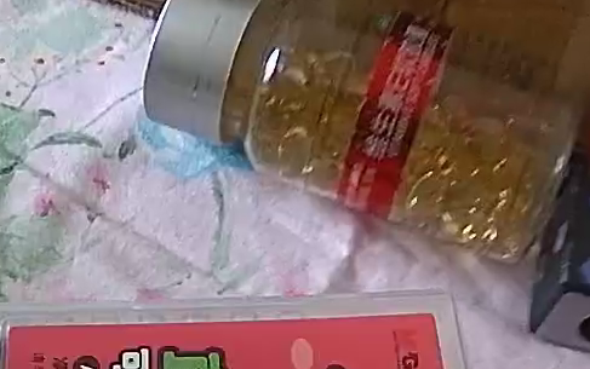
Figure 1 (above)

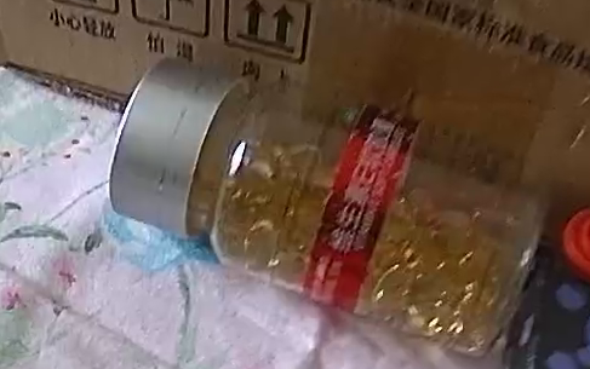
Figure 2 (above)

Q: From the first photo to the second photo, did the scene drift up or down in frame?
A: Down
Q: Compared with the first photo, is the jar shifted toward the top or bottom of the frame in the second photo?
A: Bottom
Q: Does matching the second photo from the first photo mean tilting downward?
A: No
